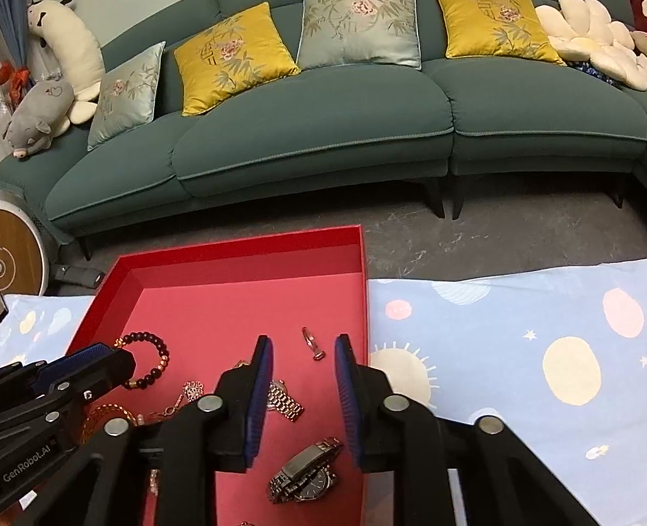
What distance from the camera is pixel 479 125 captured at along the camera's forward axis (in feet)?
1.92

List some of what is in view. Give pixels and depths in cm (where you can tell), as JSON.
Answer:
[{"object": "small ring", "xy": [310, 339]}, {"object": "silver watch", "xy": [305, 472], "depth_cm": 14.4}]

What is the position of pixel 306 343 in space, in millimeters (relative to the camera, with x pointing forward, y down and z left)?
(221, 58, 12)

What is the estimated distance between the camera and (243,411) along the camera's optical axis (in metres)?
0.07

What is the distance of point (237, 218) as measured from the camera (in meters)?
1.07

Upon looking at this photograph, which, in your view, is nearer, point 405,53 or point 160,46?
point 405,53

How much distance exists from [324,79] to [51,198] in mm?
1072

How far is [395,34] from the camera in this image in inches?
30.51

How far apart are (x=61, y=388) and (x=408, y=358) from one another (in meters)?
0.20

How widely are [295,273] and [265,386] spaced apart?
0.563 ft

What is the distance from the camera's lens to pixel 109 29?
102.8 cm

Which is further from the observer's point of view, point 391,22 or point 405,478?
point 391,22

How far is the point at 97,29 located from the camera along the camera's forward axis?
3.328 feet

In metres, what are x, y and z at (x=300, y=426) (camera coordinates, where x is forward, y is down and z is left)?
(0.178, 0.102, 0.013)

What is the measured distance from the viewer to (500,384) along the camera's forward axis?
16.7cm

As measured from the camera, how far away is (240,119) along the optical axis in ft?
2.36

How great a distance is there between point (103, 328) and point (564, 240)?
101.0cm
